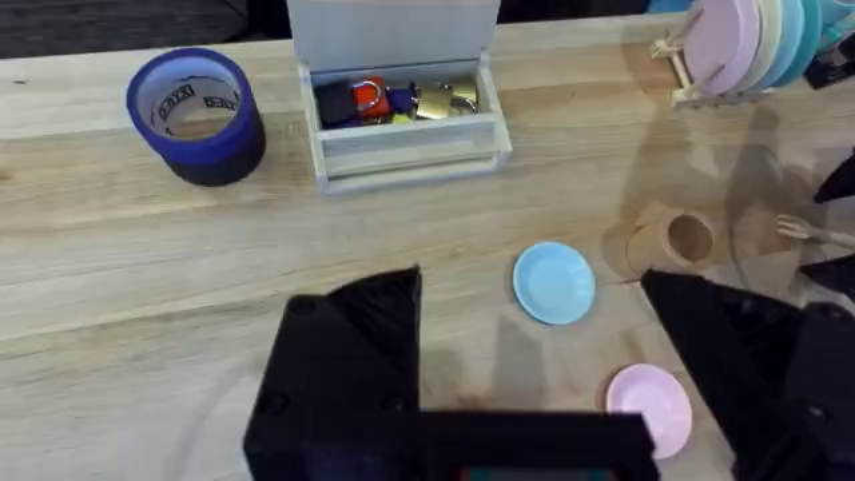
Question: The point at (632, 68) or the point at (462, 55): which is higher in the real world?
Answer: the point at (462, 55)

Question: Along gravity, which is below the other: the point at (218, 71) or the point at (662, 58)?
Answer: the point at (662, 58)

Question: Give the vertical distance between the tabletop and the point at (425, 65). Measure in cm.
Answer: about 4.3 centimetres

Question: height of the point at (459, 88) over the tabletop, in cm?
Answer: about 2.1 centimetres

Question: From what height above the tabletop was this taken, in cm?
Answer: about 43.3 centimetres

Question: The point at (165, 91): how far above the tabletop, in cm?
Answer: about 4.9 centimetres

